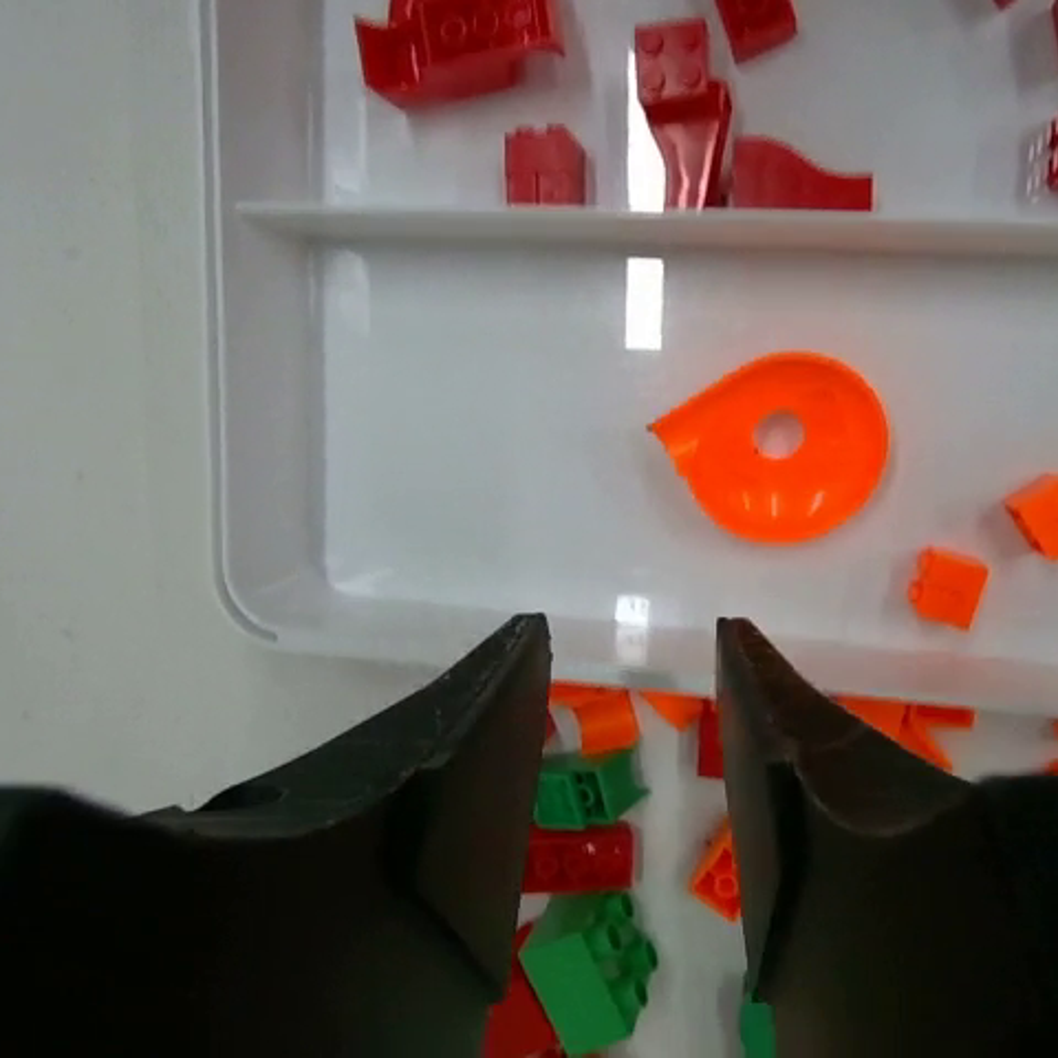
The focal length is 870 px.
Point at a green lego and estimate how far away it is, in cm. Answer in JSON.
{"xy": [587, 957], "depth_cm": 22.0}
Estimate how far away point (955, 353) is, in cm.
21.0
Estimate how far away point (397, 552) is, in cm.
24.2
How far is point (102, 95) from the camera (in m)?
0.246
